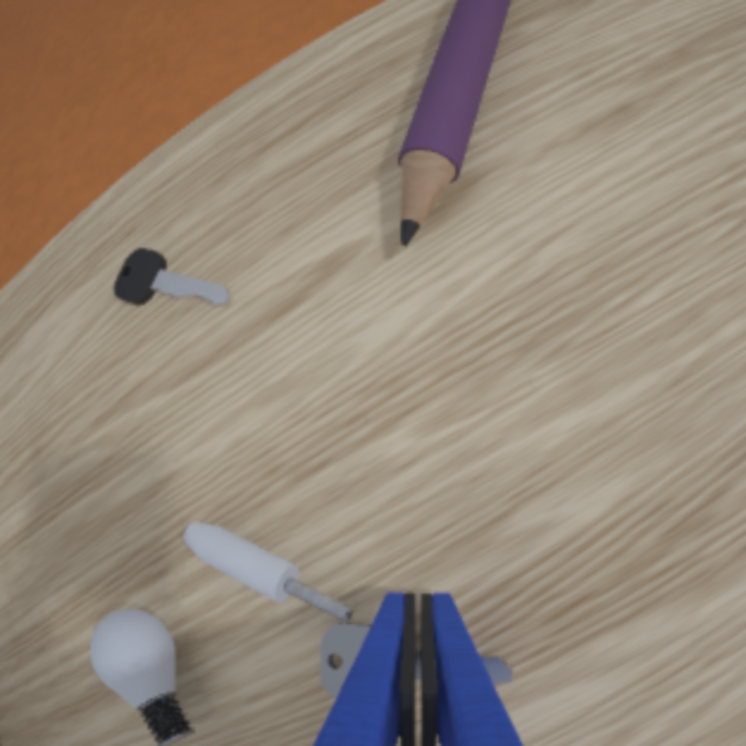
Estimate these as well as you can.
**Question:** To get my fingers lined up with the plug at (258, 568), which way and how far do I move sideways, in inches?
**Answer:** 1.5 inches to the left, roughly.

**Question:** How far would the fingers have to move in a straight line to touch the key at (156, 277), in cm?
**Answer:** 13.6 centimeters.

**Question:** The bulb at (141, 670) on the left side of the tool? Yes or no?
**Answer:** Yes.

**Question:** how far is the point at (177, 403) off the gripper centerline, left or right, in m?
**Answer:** For the point at (177, 403): 0.071 meters to the left.

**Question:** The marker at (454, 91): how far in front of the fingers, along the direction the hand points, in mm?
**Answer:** 27 millimeters more.

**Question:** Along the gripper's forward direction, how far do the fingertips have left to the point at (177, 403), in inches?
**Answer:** About 1.7 inches, forward only.

